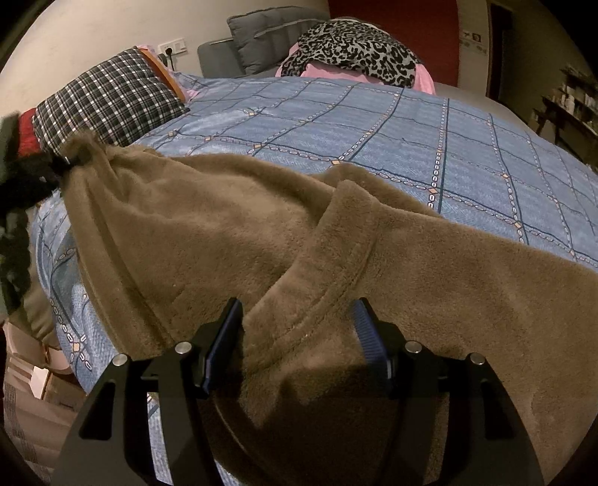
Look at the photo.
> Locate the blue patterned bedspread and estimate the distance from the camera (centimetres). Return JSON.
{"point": [411, 131], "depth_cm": 35.3}
